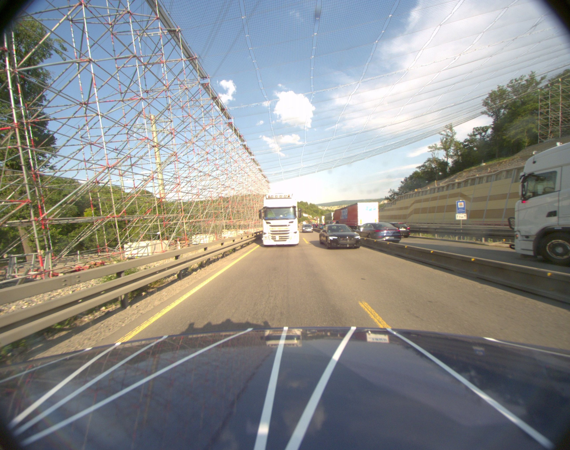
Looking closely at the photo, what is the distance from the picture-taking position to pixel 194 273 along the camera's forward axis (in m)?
7.01

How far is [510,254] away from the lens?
8806mm

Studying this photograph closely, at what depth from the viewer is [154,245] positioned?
1167cm

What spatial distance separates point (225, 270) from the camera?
24.9 feet

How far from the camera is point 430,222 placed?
77.6 metres

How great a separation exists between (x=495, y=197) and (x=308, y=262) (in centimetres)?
7022

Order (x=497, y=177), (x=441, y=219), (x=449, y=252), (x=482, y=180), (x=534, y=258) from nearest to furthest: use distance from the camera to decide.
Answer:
1. (x=534, y=258)
2. (x=449, y=252)
3. (x=497, y=177)
4. (x=482, y=180)
5. (x=441, y=219)

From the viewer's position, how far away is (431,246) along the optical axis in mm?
12106

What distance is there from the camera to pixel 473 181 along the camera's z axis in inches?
2395

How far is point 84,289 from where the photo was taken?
3.12 m

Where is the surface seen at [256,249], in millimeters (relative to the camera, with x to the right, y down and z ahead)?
(-2007, 1503, 13509)

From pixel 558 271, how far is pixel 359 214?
19151 millimetres

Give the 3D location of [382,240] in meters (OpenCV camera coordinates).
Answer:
(5.85, 0.82, 12.20)

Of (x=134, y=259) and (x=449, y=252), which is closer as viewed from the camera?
(x=449, y=252)

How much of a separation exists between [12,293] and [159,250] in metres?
6.89

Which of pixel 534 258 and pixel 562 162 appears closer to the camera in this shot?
pixel 562 162

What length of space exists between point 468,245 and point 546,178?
635 cm

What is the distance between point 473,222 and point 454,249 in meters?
59.6

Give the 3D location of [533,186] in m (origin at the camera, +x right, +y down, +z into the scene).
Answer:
(9.03, -1.49, 7.30)

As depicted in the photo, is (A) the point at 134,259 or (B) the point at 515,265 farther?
(A) the point at 134,259

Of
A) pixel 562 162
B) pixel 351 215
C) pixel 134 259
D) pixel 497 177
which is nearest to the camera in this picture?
pixel 562 162

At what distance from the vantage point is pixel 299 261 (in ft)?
28.5

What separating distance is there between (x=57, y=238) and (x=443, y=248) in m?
32.1
